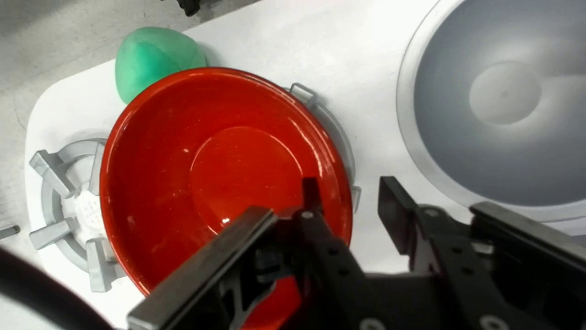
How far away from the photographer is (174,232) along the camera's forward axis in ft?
0.754

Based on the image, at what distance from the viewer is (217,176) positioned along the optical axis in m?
0.233

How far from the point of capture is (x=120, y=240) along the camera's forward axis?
21.0 cm

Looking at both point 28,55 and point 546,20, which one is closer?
point 546,20

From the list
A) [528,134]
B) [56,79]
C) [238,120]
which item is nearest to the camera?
[238,120]

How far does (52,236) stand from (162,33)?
0.229 meters

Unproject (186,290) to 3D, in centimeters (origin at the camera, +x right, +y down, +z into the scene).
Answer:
(-2.7, 3.1, 8.5)

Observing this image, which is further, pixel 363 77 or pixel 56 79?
pixel 56 79

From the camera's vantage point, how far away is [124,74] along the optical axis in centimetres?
23.2

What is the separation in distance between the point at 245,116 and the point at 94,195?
19.2 cm

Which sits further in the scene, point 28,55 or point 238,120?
point 28,55

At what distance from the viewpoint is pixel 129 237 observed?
21.5 cm

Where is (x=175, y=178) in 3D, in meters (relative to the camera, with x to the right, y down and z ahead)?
(-0.081, 0.009, 0.233)

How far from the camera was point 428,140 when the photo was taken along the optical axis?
0.238m

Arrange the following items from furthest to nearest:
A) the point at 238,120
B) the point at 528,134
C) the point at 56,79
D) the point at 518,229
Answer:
the point at 56,79
the point at 528,134
the point at 238,120
the point at 518,229

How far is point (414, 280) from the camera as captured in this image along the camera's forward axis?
8.9 cm

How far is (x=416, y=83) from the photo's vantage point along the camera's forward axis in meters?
0.233

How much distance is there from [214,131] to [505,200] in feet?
0.664

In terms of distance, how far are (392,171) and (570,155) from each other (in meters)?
0.114

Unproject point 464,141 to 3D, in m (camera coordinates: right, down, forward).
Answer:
(0.129, -0.019, 0.252)

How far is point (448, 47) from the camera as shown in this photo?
239mm

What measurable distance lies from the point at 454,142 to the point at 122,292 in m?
0.334

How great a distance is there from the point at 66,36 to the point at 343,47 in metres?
0.884
